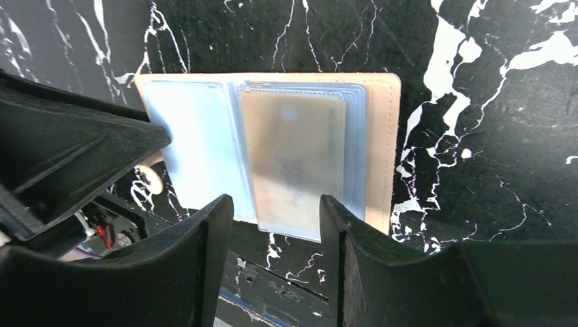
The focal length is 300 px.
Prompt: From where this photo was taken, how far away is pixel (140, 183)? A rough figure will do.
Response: Depth: 10 in.

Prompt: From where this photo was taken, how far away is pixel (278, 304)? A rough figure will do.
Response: Depth: 10 in.

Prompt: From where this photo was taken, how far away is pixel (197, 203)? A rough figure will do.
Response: Depth: 8 in.

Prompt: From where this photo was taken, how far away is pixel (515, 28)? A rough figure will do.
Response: Depth: 4 in.

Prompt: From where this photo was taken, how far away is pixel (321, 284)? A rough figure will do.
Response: Depth: 9 in.

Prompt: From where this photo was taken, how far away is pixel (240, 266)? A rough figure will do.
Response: Depth: 10 in.

